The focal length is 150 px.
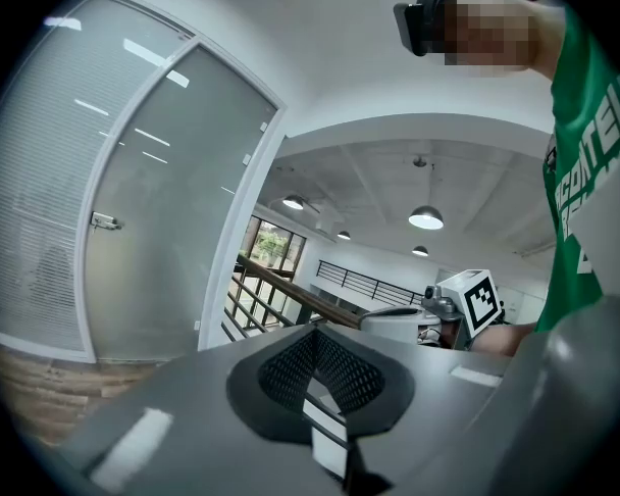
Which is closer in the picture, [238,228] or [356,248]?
[238,228]

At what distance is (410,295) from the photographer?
480.4cm

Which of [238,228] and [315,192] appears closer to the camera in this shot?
[238,228]

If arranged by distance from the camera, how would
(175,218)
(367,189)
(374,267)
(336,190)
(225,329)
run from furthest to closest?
1. (374,267)
2. (336,190)
3. (367,189)
4. (225,329)
5. (175,218)

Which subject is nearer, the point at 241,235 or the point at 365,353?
the point at 365,353

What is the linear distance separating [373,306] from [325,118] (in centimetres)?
593.2

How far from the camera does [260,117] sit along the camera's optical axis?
0.984 meters

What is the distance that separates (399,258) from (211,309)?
5.881 m

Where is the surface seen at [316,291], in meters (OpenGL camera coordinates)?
(0.294, -1.971, -6.815)

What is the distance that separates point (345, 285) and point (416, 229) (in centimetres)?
346.3

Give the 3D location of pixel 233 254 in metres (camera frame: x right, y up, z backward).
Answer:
(-0.579, -0.049, -1.095)

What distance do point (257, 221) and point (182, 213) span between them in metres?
4.014

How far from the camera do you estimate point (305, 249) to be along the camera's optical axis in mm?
6426

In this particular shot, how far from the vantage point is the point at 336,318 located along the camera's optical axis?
0.688 m

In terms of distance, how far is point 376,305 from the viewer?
17.510 feet

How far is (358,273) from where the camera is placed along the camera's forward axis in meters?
5.865

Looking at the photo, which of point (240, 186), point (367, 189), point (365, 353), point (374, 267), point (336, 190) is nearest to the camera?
point (365, 353)

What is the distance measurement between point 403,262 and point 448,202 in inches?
112.21

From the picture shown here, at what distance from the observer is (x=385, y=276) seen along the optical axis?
5358mm

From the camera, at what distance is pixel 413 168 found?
7.914ft

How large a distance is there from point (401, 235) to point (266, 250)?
15.836 feet

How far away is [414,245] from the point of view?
15.604ft

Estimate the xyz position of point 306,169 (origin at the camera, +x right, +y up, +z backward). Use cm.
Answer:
(-10.1, 198.9, -367.3)
